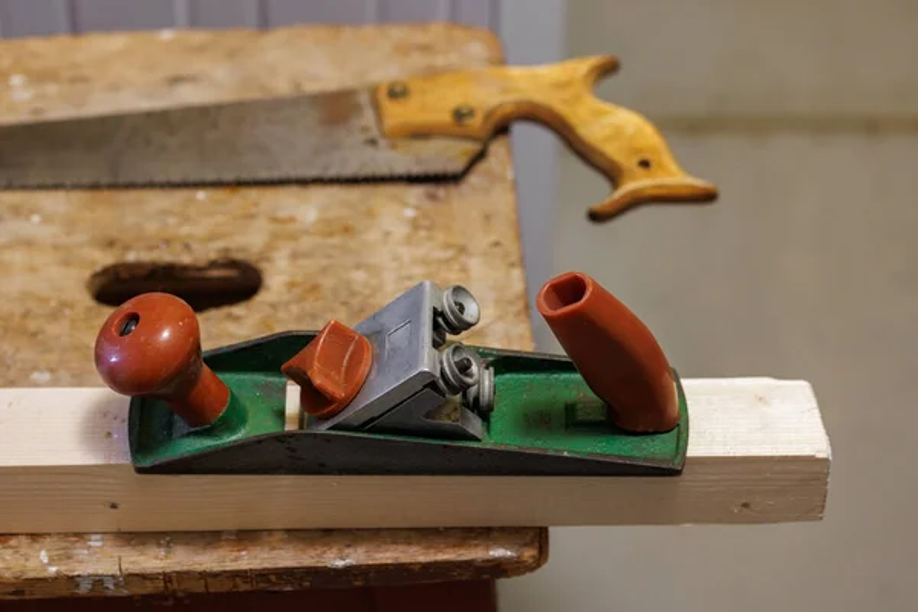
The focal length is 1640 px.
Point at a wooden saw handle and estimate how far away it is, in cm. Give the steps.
Location: (556, 110)
Opposite edges: (378, 86), (715, 187)
Span in the image = √((715 - 378)² + (187 - 86)²) = 352 px
Actual span ≈ 19.5 cm
Distance = focal length × actual span / span in the image = 1640 × 19.5 / 352 = 90.9 cm
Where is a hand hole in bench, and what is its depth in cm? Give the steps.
Location: (178, 282)
Opposite edges: (87, 282), (260, 282)
Span in the image = 260 - 87 = 173 px
Actual span ≈ 8.9 cm
Distance = focal length × actual span / span in the image = 1640 × 8.9 / 173 = 84.4 cm
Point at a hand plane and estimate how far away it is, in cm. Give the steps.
Location: (403, 392)
Opposite edges: (100, 374), (683, 397)
Span in the image = √((683 - 100)² + (397 - 374)²) = 583 px
Actual span ≈ 23.9 cm
Distance = focal length × actual span / span in the image = 1640 × 23.9 / 583 = 67.2 cm
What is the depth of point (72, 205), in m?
0.861
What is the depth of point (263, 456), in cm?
67.7
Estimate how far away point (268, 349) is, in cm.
70.8
